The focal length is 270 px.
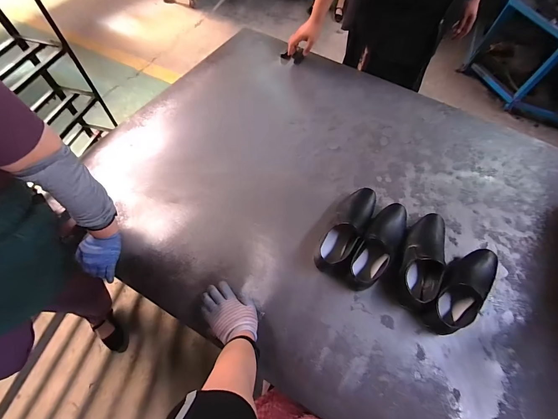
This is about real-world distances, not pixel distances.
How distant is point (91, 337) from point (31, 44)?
1.269 m

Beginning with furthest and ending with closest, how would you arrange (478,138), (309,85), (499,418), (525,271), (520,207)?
(309,85), (478,138), (520,207), (525,271), (499,418)

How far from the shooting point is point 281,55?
46.20 inches

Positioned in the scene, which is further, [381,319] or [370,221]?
[370,221]

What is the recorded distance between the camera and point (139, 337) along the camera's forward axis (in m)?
1.256

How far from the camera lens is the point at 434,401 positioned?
23.77 inches

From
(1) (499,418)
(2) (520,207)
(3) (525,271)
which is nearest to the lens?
(1) (499,418)

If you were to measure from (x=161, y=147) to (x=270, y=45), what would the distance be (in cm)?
70.6

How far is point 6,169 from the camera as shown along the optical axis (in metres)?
0.457

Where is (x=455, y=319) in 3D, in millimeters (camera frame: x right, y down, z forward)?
(448, 278, 677)

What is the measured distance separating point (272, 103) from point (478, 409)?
111.9cm

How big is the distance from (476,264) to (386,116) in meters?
0.641

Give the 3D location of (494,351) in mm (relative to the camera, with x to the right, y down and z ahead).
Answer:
(534, 351, 660)

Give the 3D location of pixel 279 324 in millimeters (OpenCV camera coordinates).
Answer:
(2, 288, 665)

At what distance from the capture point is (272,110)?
1046 millimetres

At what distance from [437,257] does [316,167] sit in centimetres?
44.3

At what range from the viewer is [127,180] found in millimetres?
814

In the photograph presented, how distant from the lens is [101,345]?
4.030 feet

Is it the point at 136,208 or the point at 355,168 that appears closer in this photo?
the point at 136,208

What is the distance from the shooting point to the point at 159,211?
78.3 cm

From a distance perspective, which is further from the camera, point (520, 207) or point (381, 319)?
point (520, 207)

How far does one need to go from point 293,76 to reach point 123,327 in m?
1.403

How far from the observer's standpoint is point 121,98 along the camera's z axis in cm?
197.9
